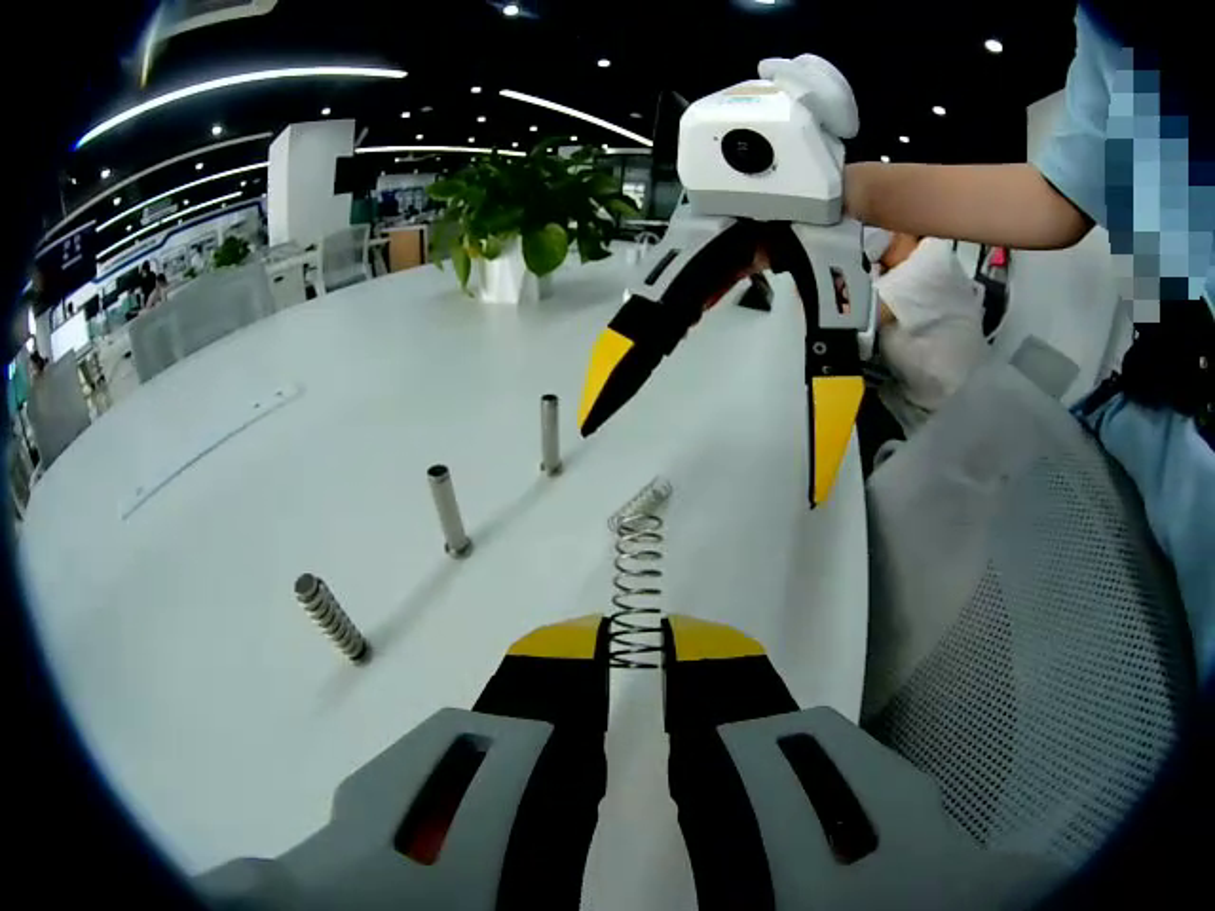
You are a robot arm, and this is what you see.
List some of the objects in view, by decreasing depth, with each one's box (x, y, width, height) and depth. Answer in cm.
gray mesh chair: [321, 224, 51, 68]; 234.3 cm
green potted plant: [427, 140, 211, 164]; 52.2 cm
metal rod: [541, 395, 21, 81]; 27.5 cm
metal rod: [427, 465, 46, 93]; 20.8 cm

